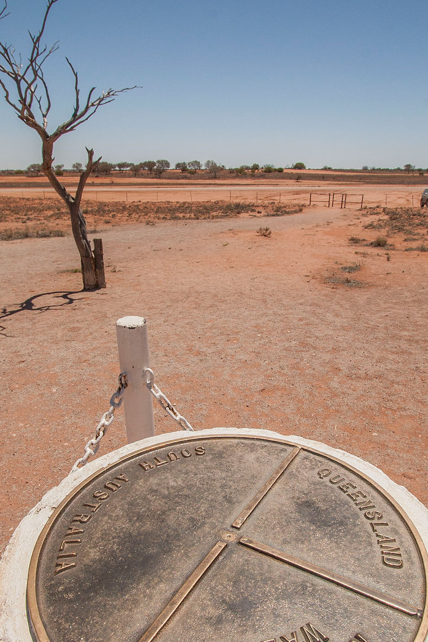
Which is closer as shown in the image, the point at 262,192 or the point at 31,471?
the point at 31,471

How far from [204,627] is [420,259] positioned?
41.8 feet

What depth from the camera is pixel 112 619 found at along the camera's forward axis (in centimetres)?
150

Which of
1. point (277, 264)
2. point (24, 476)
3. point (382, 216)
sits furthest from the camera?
point (382, 216)

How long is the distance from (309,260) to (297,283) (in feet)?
8.82

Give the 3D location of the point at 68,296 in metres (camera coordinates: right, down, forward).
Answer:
(-2.79, -0.45, 9.44)

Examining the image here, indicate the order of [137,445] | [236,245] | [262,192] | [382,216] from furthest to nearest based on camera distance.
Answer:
[262,192] → [382,216] → [236,245] → [137,445]

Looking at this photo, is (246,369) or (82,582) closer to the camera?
(82,582)

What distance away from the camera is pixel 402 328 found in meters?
7.25

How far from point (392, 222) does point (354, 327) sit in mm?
15809

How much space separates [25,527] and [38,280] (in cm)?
966

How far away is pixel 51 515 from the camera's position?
2.02m

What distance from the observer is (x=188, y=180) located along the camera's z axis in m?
73.8

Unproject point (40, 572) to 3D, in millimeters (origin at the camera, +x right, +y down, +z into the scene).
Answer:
(-648, 936, 1730)

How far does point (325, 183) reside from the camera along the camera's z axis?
68256 mm

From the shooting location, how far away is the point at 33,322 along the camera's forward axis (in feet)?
25.6

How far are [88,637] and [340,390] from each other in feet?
13.4

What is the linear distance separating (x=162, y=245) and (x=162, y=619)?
48.0 ft

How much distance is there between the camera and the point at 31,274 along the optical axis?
1165cm

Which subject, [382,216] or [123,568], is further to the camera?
[382,216]

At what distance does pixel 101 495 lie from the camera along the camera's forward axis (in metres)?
2.10

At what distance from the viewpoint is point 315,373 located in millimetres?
5573

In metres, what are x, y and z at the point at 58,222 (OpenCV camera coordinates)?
(-7.84, -4.88, 25.23)
